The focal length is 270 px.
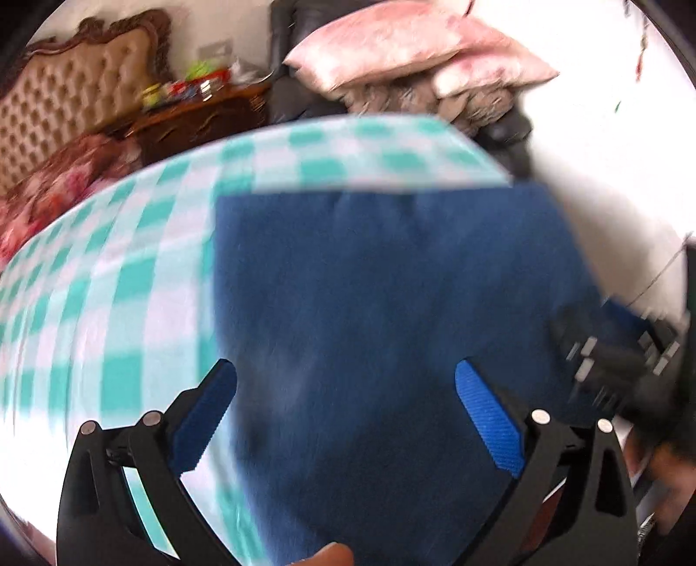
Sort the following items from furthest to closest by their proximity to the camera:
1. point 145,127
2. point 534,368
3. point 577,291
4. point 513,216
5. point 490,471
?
point 145,127
point 513,216
point 577,291
point 534,368
point 490,471

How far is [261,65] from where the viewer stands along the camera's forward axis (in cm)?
83.4

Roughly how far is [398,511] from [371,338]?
117 millimetres

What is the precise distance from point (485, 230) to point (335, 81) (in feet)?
1.867

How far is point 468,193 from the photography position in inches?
9.71

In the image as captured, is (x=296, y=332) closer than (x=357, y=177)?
Yes

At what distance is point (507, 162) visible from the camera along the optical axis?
30.49 inches

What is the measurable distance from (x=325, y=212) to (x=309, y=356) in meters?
0.131

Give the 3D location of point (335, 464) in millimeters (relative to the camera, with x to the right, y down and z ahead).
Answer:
(-7, 105, 133)

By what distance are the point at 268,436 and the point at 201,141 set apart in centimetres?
106.3

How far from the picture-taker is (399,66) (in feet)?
1.670

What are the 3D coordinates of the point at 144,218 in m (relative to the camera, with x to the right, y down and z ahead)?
(-0.274, -0.092, 0.281)

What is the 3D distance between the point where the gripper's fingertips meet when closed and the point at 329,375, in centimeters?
4.4

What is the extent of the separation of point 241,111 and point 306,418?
1.069m

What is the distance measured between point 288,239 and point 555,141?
107.4 centimetres

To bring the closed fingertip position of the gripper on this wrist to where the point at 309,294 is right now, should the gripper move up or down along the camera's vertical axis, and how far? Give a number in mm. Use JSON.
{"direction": "up", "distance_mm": 28}

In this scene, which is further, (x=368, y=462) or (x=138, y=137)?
(x=138, y=137)

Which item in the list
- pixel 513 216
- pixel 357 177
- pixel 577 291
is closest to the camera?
pixel 577 291

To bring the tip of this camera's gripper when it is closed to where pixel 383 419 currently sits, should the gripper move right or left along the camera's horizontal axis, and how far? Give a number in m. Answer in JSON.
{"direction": "right", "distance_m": 0.023}

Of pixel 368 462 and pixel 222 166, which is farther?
pixel 222 166

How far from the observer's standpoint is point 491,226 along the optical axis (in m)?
0.227

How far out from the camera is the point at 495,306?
191 mm

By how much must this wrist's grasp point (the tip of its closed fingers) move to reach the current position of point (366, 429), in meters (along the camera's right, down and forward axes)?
(0.012, 0.051, 0.014)

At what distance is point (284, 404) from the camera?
0.510 feet

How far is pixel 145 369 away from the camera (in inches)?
6.70

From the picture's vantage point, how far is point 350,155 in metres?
0.351

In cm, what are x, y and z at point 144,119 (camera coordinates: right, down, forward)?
(-80.3, -66.0, 67.7)
